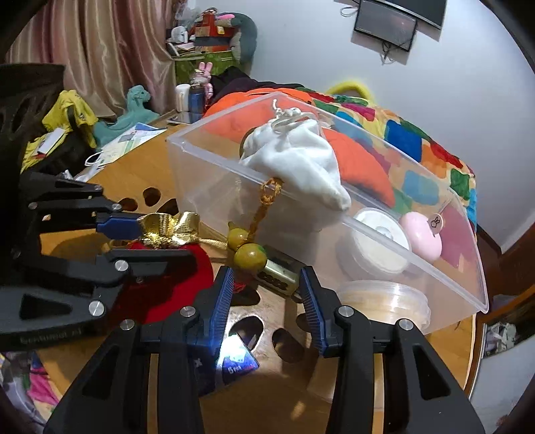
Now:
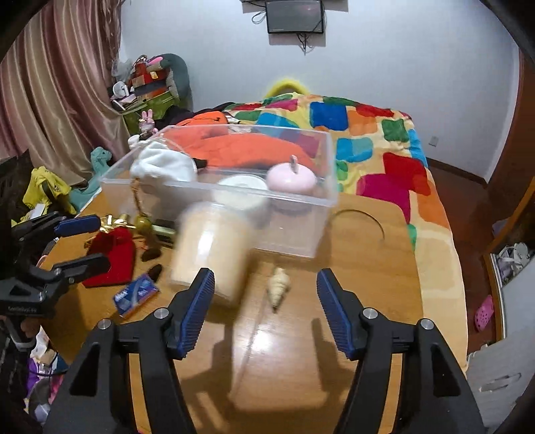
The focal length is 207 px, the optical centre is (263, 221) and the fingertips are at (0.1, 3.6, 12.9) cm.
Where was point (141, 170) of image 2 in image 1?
[304, 171]
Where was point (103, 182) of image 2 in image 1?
[179, 147]
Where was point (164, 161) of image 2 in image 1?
[327, 166]
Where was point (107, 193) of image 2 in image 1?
[179, 168]
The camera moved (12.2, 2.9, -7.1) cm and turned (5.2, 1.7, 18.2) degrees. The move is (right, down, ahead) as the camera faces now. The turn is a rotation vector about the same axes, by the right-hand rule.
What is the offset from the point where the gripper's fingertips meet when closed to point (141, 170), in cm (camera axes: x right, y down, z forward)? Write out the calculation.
Match in image 1: (304, 171)
Lens distortion: too large to triangulate
Depth ≈ 16.1 cm
Right of the camera ≈ -11.1 cm
Down from the camera ≈ -4.7 cm
Offset = (right, down, depth) − fingertips = (-11.1, -4.7, 16.1) − (0.1, 3.6, 12.9) = (-11.2, -8.3, 3.2) cm
If I closed now, would that point be between the fingertips? no
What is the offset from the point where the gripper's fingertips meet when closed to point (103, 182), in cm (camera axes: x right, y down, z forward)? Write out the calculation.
Match in image 1: (179, 147)
Lens distortion: too large to triangulate
Depth ≈ 18.2 cm
Right of the camera ≈ -18.4 cm
Down from the camera ≈ -4.6 cm
Offset = (right, down, depth) − fingertips = (-18.4, -4.6, 18.2) − (0.1, 3.6, 12.9) = (-18.5, -8.2, 5.3) cm
If I closed now, would that point be between the fingertips? no
